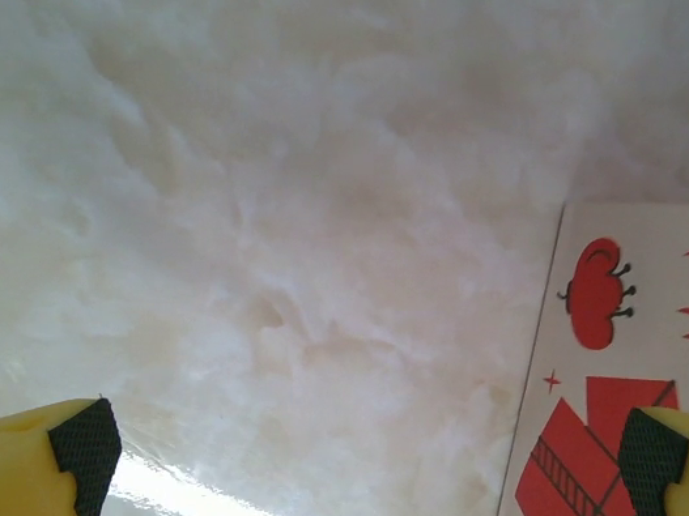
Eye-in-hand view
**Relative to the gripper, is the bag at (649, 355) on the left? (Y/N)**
N

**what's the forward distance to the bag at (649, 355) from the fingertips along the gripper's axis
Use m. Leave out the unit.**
0.050

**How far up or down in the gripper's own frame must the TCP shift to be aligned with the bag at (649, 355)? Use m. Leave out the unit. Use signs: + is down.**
0.023

